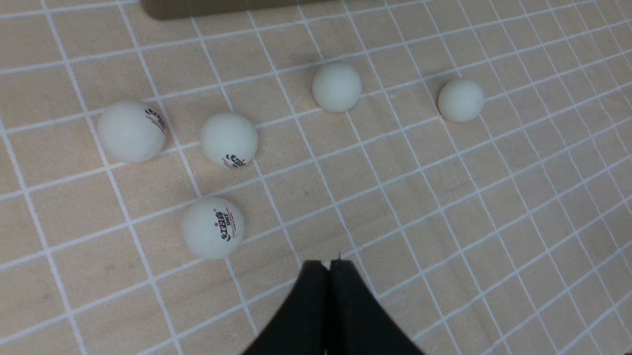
will need to grip the logo ball, how wide is it
It measures about 39 mm.

How far is the logo ball from me, looking through this camera?
274 mm.

